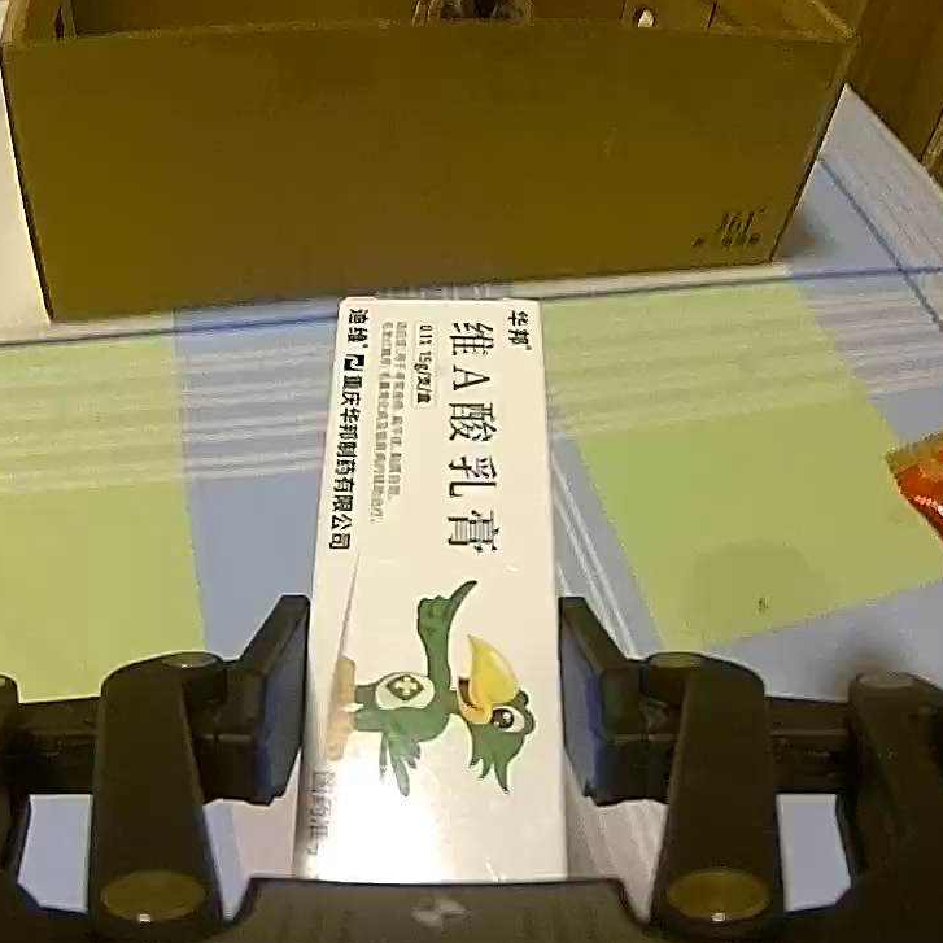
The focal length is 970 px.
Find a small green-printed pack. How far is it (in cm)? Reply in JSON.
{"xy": [436, 698], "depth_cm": 13.5}
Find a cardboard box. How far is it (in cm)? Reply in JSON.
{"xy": [235, 113], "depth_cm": 32.6}
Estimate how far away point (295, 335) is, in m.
0.394
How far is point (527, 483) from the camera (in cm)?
15.6
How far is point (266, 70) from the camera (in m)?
0.316
